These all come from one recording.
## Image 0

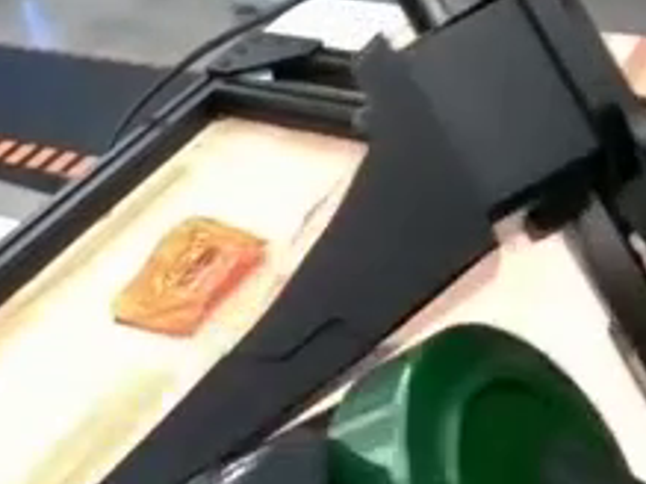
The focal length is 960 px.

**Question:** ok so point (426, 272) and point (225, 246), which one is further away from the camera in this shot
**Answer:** Point (225, 246).

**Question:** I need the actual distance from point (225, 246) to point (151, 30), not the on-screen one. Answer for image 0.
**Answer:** About 233.3cm.

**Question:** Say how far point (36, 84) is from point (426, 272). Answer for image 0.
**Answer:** About 261.3cm.

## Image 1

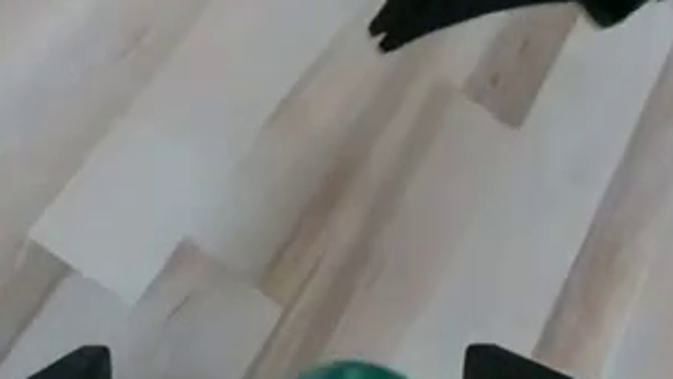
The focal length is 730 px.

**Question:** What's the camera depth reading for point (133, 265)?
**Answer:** About 24.1cm.

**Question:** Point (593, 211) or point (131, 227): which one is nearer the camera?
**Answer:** Point (131, 227).

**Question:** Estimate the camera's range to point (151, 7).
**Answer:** About 27.8cm.

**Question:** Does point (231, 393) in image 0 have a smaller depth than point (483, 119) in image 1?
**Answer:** Yes.

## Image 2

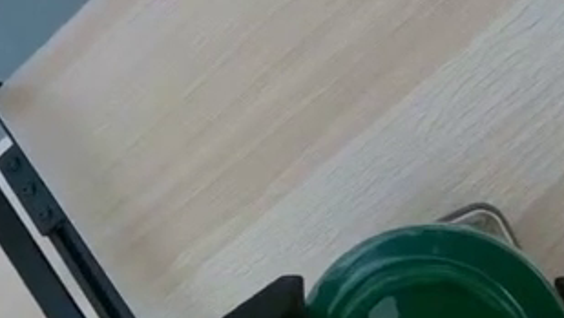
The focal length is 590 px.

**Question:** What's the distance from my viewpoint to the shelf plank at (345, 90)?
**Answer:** About 20.2cm.

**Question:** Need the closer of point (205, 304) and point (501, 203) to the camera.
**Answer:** Point (501, 203).

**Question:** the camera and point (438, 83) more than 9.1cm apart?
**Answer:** Yes.

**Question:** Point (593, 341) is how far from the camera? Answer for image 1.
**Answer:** About 30.2cm.

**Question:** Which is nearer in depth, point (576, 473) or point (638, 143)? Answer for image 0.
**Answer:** Point (576, 473).

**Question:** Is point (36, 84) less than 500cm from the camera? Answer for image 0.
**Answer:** Yes.

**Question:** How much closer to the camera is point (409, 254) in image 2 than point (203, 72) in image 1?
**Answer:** 19.0cm.

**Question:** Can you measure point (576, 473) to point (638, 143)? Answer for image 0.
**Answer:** About 4.2cm.

